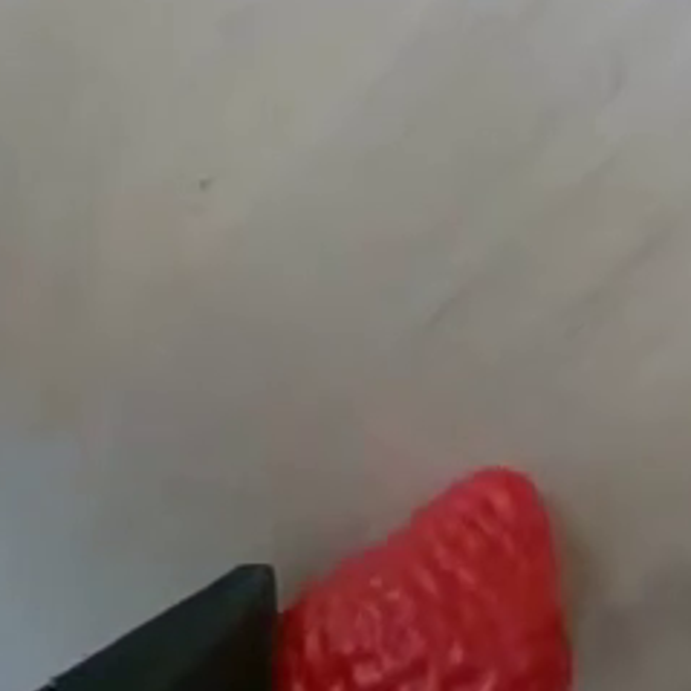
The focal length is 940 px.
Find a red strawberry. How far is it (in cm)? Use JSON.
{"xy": [420, 643], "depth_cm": 9.0}
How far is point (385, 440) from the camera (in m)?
0.103
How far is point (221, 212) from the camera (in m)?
0.097
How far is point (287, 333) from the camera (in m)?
0.101
